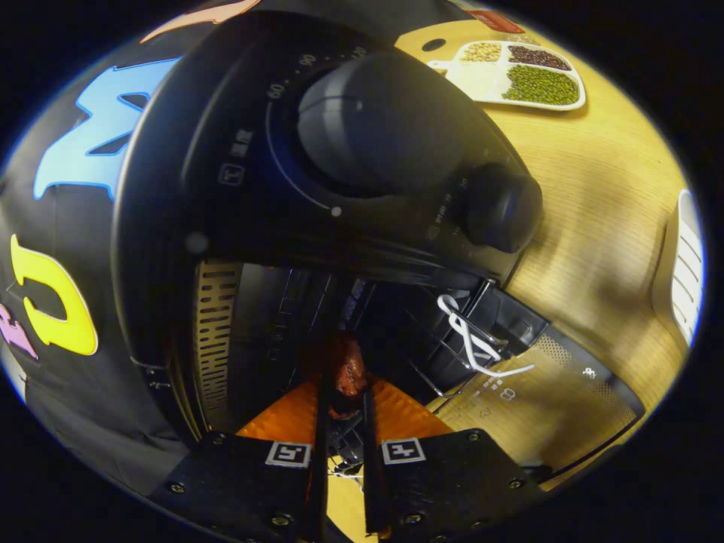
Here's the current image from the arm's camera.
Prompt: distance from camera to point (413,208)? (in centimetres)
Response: ~7.0 centimetres

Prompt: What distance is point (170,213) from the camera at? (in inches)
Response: ~1.5 inches

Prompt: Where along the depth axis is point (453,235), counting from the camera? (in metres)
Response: ~0.087 metres

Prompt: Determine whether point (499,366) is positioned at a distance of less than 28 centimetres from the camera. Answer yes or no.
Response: yes

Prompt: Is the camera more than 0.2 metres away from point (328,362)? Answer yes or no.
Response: no

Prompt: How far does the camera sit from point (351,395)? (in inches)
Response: ~4.2 inches

